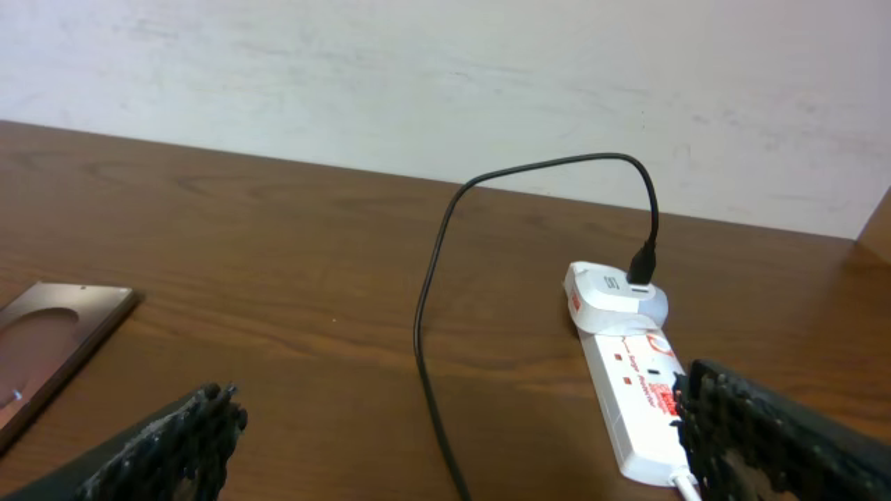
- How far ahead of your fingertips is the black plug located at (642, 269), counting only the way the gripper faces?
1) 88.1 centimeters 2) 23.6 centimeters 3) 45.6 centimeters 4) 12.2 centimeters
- 2
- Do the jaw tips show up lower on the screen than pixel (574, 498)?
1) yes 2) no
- 2
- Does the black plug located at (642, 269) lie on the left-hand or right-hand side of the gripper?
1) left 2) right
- 2
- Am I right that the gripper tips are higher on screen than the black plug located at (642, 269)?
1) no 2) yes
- 1
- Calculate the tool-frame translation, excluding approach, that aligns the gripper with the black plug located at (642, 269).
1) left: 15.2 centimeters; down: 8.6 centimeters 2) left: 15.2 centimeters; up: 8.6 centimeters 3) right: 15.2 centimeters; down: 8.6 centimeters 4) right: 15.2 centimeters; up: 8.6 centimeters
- 3
